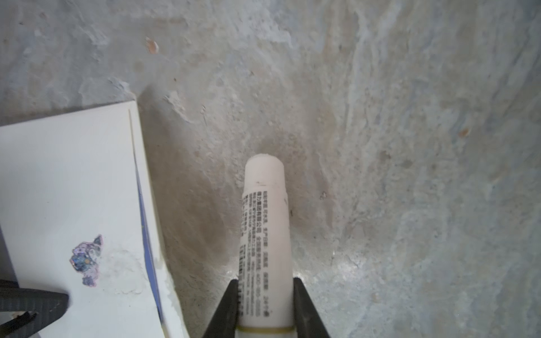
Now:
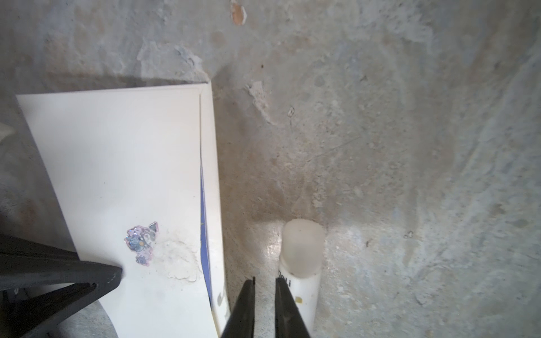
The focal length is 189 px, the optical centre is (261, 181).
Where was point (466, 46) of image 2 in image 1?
[314, 39]
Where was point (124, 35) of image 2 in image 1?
[67, 77]
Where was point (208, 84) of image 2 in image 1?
[134, 101]
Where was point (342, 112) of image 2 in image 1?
[242, 102]
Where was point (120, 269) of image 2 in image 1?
[66, 295]
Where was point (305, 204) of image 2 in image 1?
[230, 186]
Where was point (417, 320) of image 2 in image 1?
[360, 284]
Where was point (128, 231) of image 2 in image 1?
[74, 250]
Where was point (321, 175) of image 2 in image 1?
[237, 157]
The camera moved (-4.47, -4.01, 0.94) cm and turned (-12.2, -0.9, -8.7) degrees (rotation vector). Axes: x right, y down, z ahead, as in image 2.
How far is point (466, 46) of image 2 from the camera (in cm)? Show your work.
Same point in image 1: (314, 39)
Lens distortion: small, but non-square pixels can throw off triangulation
Depth by eye ≈ 8.6 cm
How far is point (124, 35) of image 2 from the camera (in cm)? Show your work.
Same point in image 1: (67, 77)
Lens distortion: small, but non-square pixels can throw off triangulation
Depth by eye ≈ 11.2 cm
